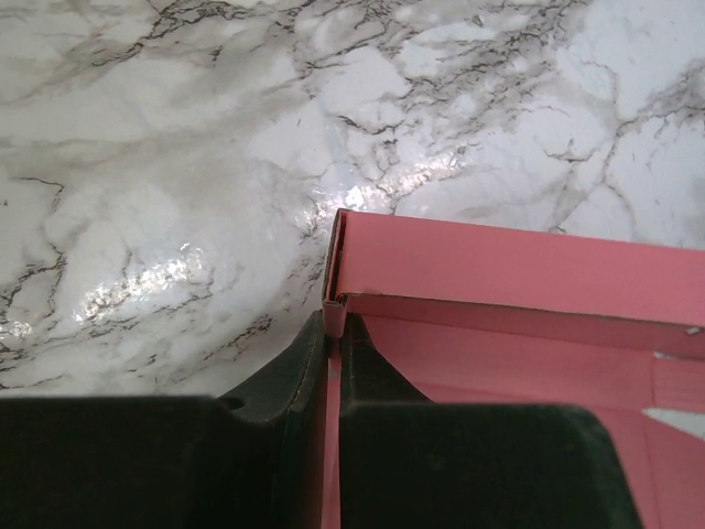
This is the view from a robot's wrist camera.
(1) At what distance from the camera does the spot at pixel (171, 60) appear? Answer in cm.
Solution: 17.9 centimetres
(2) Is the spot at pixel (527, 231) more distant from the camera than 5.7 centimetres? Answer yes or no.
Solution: Yes
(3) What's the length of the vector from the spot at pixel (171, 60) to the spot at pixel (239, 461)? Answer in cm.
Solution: 18.5 centimetres
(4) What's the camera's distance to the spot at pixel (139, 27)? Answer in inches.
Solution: 6.9 inches
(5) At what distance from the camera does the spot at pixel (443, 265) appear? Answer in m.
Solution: 0.098 metres
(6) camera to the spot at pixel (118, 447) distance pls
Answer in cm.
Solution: 3.1 centimetres
